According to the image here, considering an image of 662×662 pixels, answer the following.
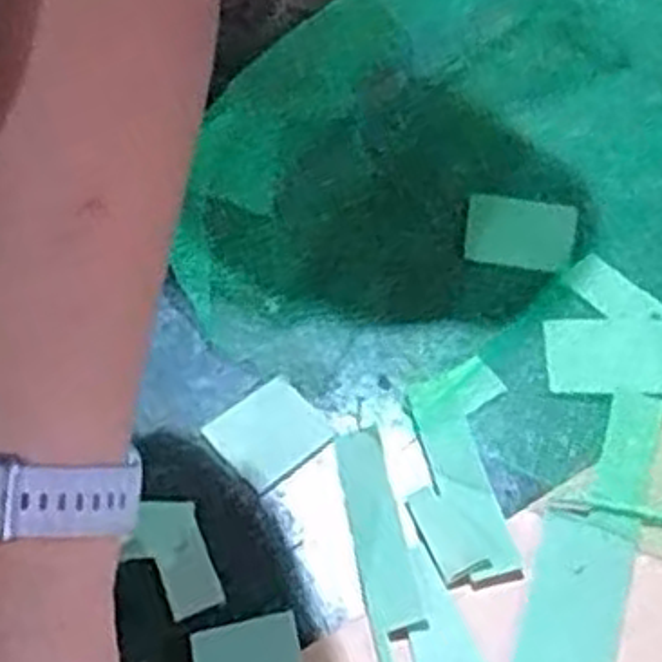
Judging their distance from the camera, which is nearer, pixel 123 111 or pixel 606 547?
pixel 123 111

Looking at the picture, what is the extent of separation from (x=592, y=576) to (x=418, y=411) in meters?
0.10

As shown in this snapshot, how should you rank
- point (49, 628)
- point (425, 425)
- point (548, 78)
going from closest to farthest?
point (49, 628) < point (425, 425) < point (548, 78)

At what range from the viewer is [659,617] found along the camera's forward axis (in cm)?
43.9

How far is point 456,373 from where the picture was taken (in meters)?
0.51

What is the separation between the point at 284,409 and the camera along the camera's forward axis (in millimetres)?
505

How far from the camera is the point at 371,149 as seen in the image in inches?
22.66

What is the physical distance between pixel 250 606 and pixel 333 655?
40mm

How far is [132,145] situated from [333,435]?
208 millimetres

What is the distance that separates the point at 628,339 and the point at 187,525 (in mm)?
219

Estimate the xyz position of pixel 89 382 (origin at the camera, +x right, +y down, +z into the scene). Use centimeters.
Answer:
(-7.1, 1.5, 32.0)

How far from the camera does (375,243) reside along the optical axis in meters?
0.55

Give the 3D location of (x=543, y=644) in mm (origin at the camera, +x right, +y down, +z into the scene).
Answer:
(82, 121, 434)

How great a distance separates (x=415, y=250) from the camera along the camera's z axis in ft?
1.81

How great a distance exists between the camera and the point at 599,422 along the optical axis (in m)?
0.49

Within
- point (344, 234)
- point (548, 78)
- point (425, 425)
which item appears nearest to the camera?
point (425, 425)

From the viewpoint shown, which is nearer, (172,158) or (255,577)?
(172,158)

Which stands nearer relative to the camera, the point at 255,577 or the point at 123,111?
the point at 123,111

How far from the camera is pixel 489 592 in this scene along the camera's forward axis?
0.45 m

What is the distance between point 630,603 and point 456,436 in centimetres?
9.9

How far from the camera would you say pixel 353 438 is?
49.3 centimetres

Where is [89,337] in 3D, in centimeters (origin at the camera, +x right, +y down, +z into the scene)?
(-7.1, 0.2, 32.0)

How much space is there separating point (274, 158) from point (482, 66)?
0.14 meters
